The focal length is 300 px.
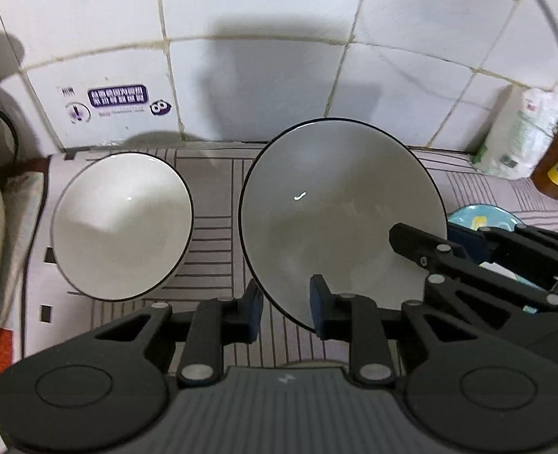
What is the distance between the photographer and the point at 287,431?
0.046m

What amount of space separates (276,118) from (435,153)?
0.207m

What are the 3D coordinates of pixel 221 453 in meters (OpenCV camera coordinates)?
(-0.010, 0.039, 0.041)

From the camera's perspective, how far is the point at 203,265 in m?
0.250

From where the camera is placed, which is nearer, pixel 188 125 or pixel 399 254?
pixel 399 254

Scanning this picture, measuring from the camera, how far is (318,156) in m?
0.164

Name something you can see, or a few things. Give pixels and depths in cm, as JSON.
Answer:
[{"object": "tiled wall", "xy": [264, 44], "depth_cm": 21.2}, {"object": "black-edged white ceramic bowl", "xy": [337, 206], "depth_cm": 17.5}]

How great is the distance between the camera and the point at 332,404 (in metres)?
0.053

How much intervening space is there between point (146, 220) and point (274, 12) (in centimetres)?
20.4

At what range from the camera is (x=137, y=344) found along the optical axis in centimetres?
6.9

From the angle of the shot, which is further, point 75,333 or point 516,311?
point 75,333

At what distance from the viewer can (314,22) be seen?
0.645 ft

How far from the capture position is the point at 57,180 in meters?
0.254

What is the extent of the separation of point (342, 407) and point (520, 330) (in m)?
0.071

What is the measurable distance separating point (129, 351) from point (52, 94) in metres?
0.281

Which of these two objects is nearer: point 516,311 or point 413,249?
point 516,311

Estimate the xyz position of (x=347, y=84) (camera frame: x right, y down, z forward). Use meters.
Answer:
(0.064, -0.133, 0.258)

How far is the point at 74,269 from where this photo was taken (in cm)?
18.6
